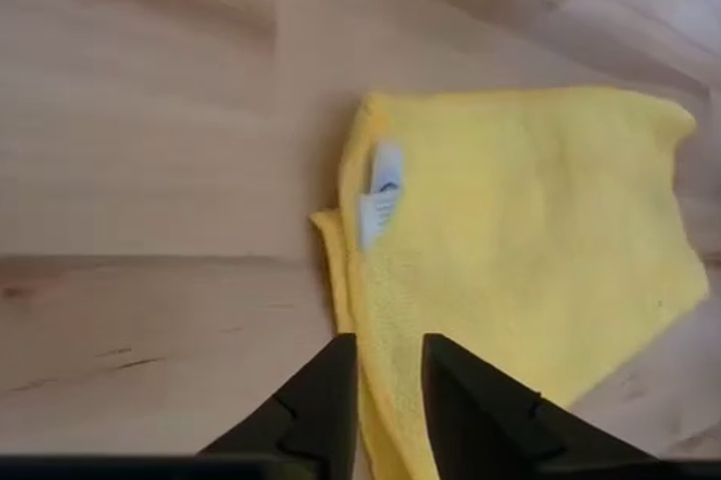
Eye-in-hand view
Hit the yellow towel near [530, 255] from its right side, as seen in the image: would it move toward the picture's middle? yes
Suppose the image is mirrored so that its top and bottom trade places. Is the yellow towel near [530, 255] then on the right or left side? right
